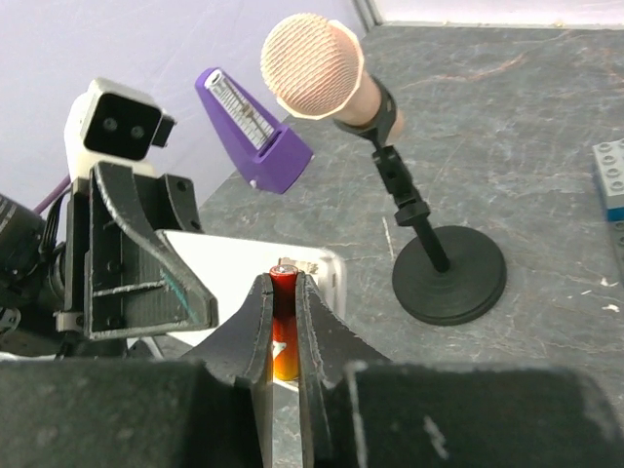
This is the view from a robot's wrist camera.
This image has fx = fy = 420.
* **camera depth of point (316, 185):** 64.2 cm.
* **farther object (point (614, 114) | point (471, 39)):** Point (471, 39).
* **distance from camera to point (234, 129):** 61.4 cm.
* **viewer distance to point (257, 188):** 70.7 cm.
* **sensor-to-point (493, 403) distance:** 3.2 cm.
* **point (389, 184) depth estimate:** 34.2 cm.
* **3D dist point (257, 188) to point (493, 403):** 68.9 cm.
